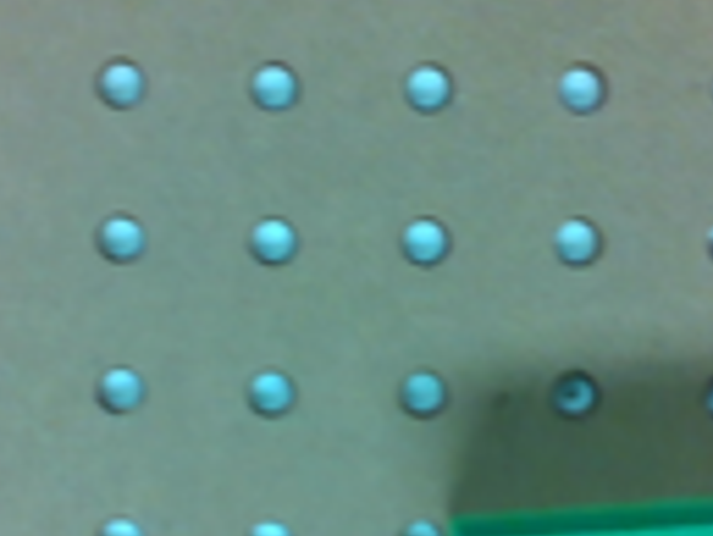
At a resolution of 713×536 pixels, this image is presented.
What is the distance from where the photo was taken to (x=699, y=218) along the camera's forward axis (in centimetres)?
28.2

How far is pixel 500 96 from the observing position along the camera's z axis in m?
0.281

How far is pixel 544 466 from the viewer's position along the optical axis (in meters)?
0.282

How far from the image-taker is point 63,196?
0.280m

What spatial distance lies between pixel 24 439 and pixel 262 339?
0.141 ft

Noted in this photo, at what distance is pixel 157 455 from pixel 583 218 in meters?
0.081

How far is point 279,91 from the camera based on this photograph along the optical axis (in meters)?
0.282

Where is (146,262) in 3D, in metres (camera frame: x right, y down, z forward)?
(-0.035, -0.001, 0.280)

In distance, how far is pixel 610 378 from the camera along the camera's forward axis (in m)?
0.283

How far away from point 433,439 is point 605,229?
1.77 inches

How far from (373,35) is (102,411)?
3.01 inches

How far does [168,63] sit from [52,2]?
0.069ft

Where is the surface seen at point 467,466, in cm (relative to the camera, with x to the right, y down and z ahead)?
(1.9, 3.3, 28.2)

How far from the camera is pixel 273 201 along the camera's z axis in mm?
281

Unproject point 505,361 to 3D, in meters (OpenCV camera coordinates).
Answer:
(0.025, 0.016, 0.282)

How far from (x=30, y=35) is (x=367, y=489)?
0.305ft

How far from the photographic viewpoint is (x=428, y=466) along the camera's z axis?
28.2cm

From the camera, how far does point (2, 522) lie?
0.919 feet
